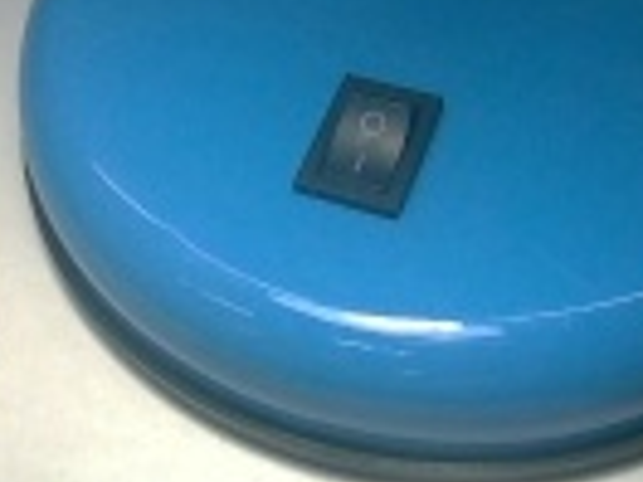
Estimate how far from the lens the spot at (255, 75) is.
In this image, the depth of the spot at (255, 75) is roughly 15.6 cm.
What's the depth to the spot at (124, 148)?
From where the picture was taken, the spot at (124, 148) is about 15.1 cm away.
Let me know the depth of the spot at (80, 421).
The camera is separated from the spot at (80, 421) by 15.3 cm.
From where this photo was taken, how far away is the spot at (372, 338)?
By my estimate, the spot at (372, 338) is 13.6 cm from the camera.
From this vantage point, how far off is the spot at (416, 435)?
The distance between the camera and the spot at (416, 435) comes out to 14.0 cm.
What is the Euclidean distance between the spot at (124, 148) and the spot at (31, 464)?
The direct distance between the spot at (124, 148) and the spot at (31, 464) works out to 4.7 cm.
